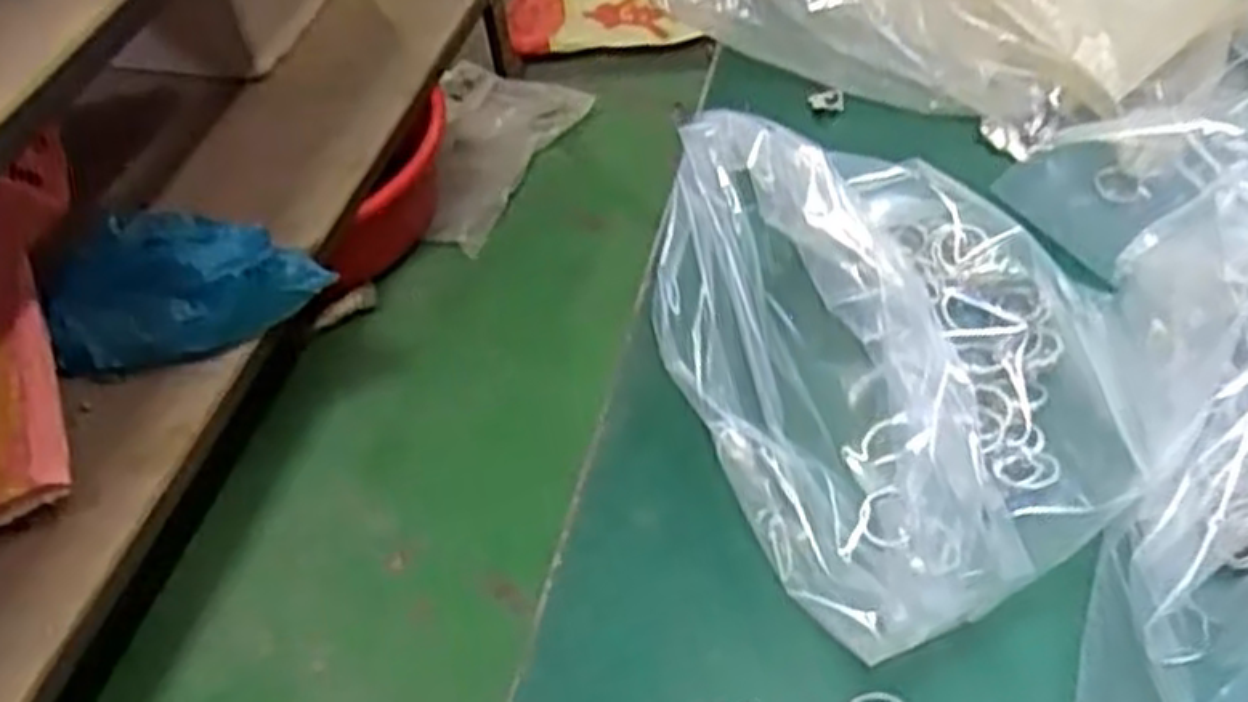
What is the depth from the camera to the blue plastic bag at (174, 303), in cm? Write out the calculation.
Edge pixels: (49, 327), (335, 273)
True size across the line of sight ≈ 29.9 cm
Apparent size = sqrt((335 - 49)^2 + (327 - 273)^2) = 291 px
Focal length ≈ 1120 px
Distance from the camera = focal length * true size / apparent size = 1120 * 29.9 / 291 = 115.1 cm
